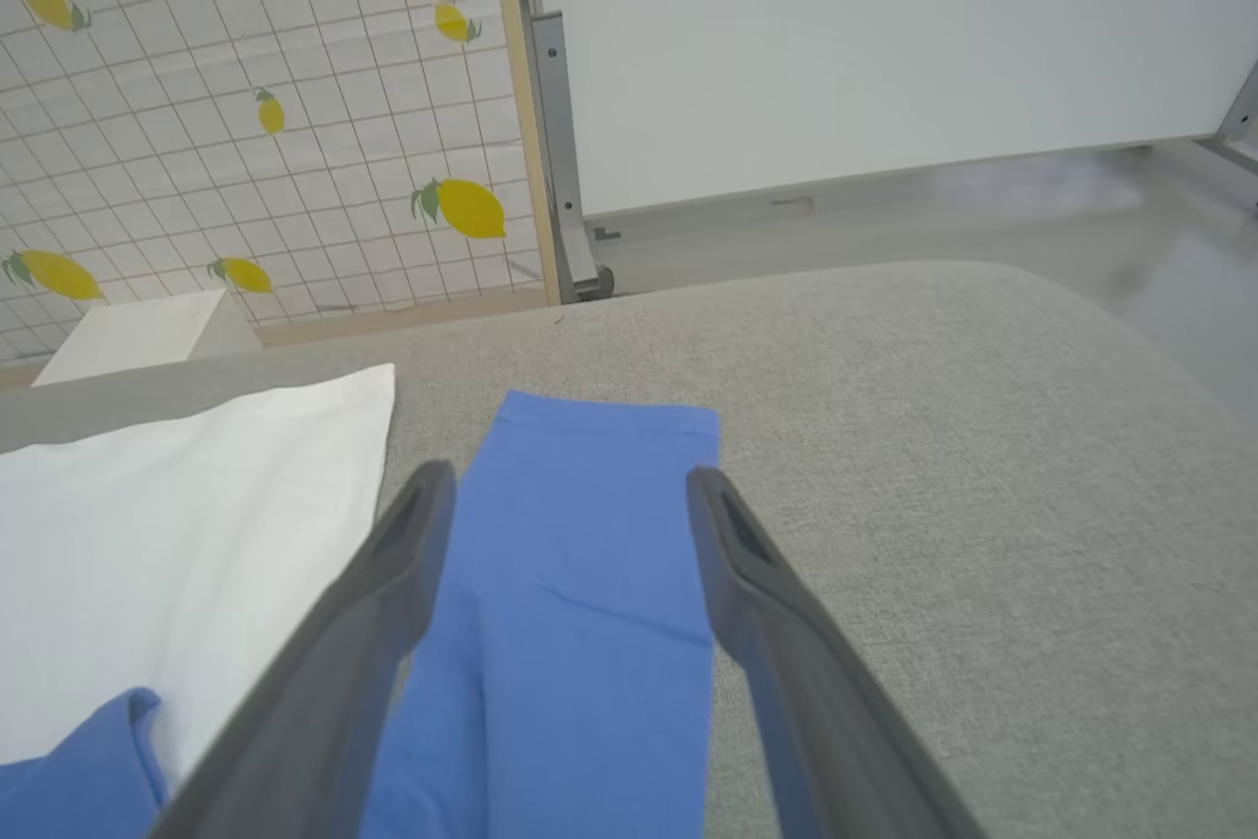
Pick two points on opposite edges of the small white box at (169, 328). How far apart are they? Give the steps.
Actual size ≈ 24.6 cm
Opposite edges: (60, 346), (244, 316)
Size in pixels = sqrt((244 - 60)^2 + (346 - 316)^2) = 186 px
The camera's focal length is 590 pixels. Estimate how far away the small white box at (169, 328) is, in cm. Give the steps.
Depth = focal length * actual size / size in pixels = 590 * 24.6 / 186 = 78.0 cm
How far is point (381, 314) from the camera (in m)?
0.893
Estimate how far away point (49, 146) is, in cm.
68.3
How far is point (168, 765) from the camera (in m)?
0.187
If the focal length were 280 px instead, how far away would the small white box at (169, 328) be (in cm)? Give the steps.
Depth = focal length * actual size / size in pixels = 280 * 24.6 / 186 = 37.0 cm
